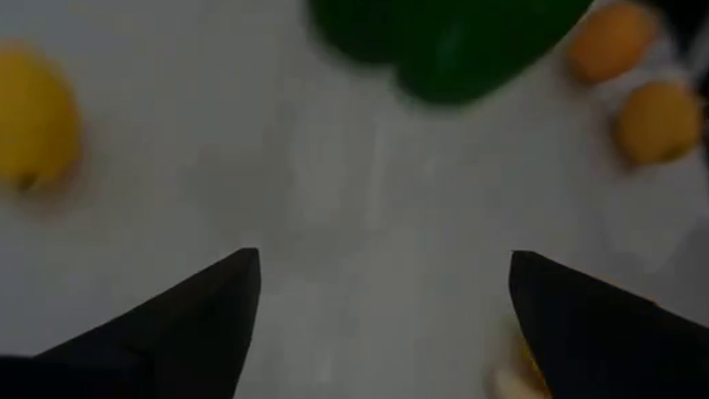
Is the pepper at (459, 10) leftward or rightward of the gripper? My answer: right.
